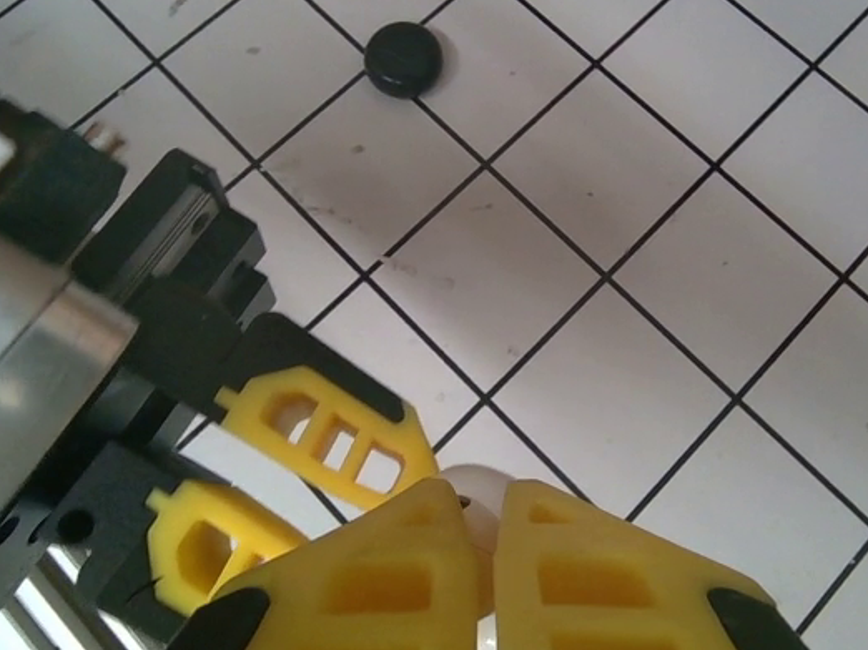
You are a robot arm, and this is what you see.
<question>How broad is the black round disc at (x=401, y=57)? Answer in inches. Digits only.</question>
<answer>1.9</answer>
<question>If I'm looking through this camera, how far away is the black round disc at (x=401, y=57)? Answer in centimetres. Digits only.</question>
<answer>40.1</answer>
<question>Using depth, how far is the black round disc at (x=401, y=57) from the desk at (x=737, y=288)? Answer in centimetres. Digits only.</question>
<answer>24.4</answer>
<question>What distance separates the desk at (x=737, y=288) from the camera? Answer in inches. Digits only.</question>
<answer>15.1</answer>
